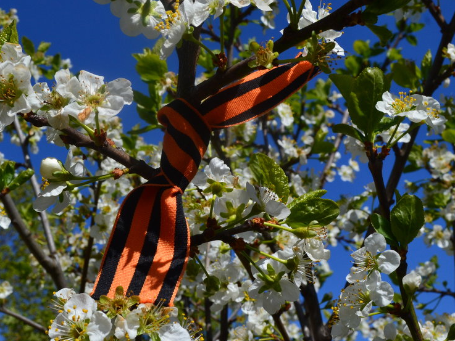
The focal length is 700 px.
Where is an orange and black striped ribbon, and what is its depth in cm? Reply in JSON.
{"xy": [158, 198], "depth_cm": 29.2}
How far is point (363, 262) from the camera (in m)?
0.330
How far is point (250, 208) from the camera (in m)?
0.314
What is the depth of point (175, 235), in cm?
28.6
